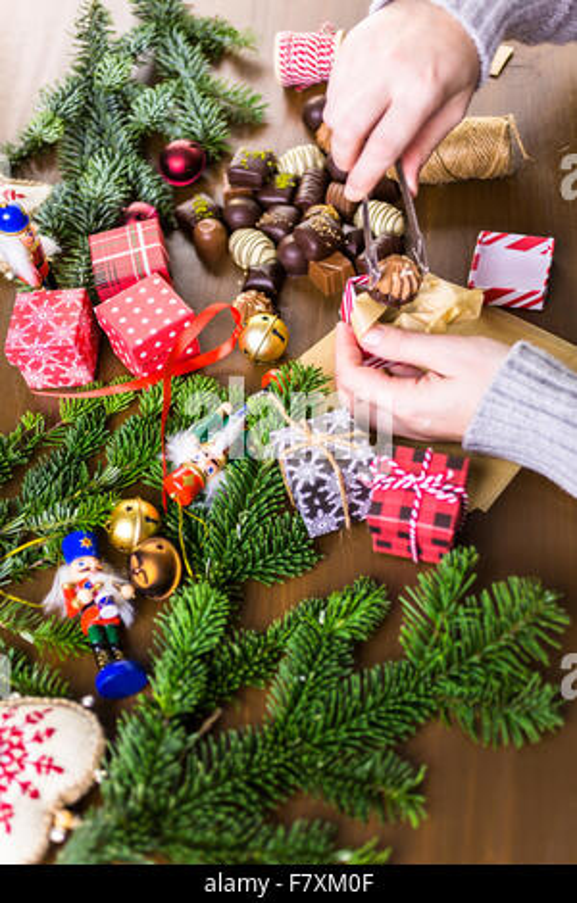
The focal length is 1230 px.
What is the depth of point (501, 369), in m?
0.750
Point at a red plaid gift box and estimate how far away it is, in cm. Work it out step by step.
Pixel: (418, 502)
Endpoints: (402, 556), (431, 448)
Size in the image = sqrt((431 - 402)^2 + (556 - 448)^2) = 112 px
True size ≈ 6.8 cm
Distance from the camera = focal length * true size / size in the image = 1230 * 6.8 / 112 = 74.7 cm
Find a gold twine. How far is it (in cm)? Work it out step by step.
Pixel: (476, 150)
Endpoints: (393, 175), (520, 135)
Size in the image = sqrt((520 - 393)^2 + (175 - 135)^2) = 133 px
True size ≈ 9.9 cm
Distance from the camera = focal length * true size / size in the image = 1230 * 9.9 / 133 = 91.6 cm
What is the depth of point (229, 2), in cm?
107.5
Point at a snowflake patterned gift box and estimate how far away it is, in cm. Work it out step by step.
Pixel: (326, 469)
Endpoints: (316, 417), (337, 529)
Size in the image = sqrt((337 - 316)^2 + (529 - 417)^2) = 114 px
True size ≈ 7.1 cm
Distance from the camera = focal length * true size / size in the image = 1230 * 7.1 / 114 = 76.6 cm
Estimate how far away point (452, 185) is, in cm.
93.5
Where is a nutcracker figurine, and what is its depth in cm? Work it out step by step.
Pixel: (97, 611)
Endpoints: (70, 535), (125, 694)
Size in the image = sqrt((125 - 70)^2 + (694 - 535)^2) = 168 px
True size ≈ 10.3 cm
Distance from the camera = focal length * true size / size in the image = 1230 * 10.3 / 168 = 75.4 cm
